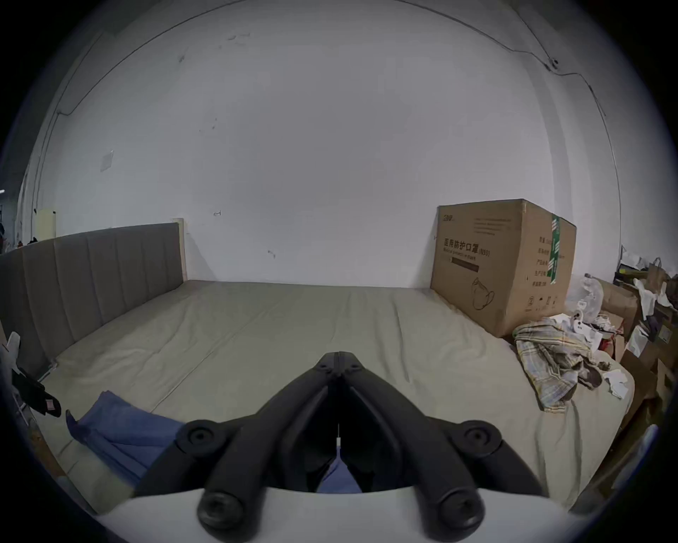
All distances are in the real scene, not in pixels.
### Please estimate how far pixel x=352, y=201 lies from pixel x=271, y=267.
around 56.0 cm

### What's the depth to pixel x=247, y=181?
around 93.9 cm

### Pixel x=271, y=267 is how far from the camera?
around 105.3 cm

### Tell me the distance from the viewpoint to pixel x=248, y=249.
around 102.2 cm

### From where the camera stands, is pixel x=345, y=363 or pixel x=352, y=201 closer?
pixel x=345, y=363

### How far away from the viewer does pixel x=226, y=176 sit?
around 91.9 cm

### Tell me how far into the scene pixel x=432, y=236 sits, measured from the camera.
around 107.7 cm

